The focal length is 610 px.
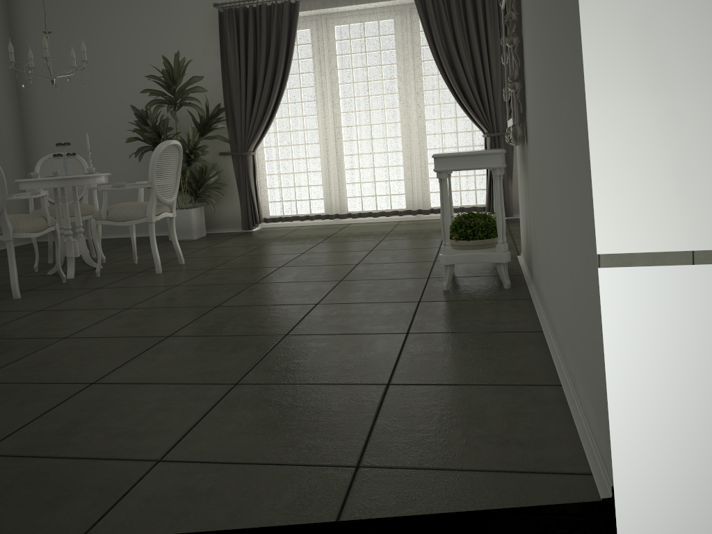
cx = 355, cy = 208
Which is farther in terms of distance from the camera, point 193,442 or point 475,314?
point 475,314

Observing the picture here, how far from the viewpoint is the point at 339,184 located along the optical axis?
705cm

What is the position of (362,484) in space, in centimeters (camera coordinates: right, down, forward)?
(2, 70, 157)

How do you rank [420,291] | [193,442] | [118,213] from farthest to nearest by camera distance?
[118,213] → [420,291] → [193,442]

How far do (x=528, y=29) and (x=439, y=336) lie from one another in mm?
1510

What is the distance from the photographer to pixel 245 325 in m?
3.18

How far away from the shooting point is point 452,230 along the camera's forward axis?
3.81 meters

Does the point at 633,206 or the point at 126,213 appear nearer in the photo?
the point at 633,206

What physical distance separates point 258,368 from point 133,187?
2814mm

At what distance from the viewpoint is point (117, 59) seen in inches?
297

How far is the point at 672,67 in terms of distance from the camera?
4.16 metres

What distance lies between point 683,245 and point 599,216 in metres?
0.59

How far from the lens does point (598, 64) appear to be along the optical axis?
4.25m

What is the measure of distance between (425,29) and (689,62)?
9.82 feet

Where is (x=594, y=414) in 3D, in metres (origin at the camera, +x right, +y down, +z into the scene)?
(0.64, 0.55, 1.64)

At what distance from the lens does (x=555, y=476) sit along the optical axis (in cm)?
154

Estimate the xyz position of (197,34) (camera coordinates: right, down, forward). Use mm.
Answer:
(-1893, -2080, 7314)

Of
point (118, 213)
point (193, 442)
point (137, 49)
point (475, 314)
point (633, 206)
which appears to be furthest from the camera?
point (137, 49)

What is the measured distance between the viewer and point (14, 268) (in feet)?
14.2

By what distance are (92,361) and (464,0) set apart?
5299 millimetres

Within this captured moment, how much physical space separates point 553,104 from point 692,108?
8.52 feet

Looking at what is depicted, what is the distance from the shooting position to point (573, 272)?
1893mm

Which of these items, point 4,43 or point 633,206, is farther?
point 4,43
